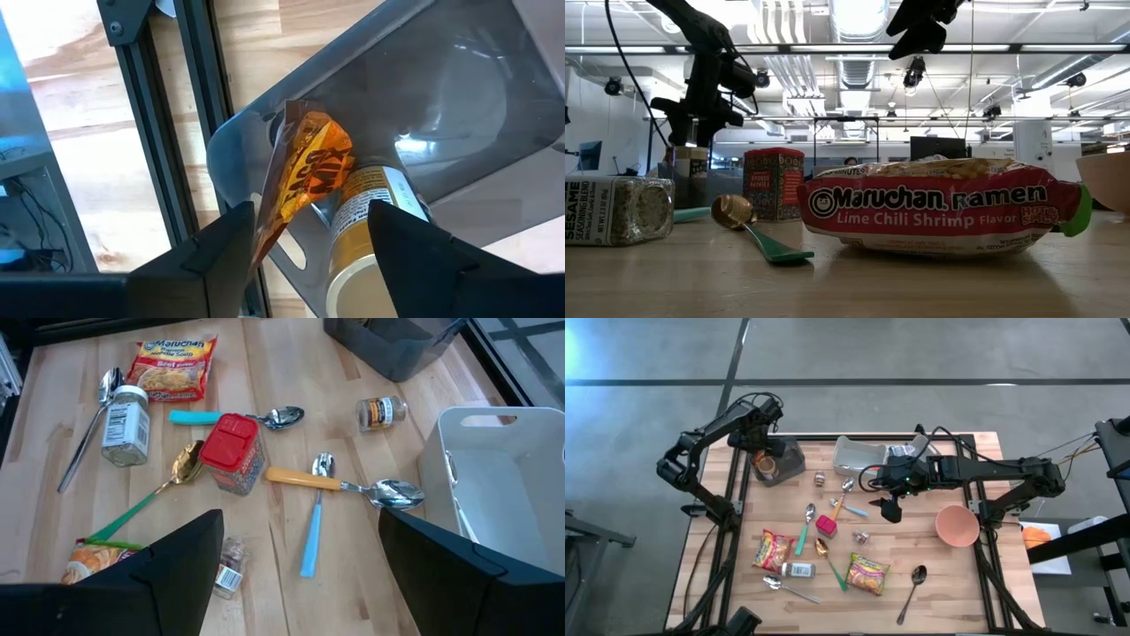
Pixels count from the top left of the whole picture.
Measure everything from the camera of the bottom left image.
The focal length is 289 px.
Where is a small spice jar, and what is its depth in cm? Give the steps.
Location: (380, 411)
Opposite edges: (357, 416), (406, 408)
Apparent size = √((406 − 357)² + (416 − 408)²) = 50 px
True size ≈ 6.2 cm
Depth = focal length × true size ÷ apparent size = 289 × 6.2 ÷ 50 = 35.8 cm
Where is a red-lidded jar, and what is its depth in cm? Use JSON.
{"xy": [235, 450], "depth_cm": 30.3}
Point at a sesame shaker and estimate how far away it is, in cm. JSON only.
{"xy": [124, 423], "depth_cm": 37.4}
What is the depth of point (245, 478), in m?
0.341
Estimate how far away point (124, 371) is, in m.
0.474
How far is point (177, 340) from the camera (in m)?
0.456
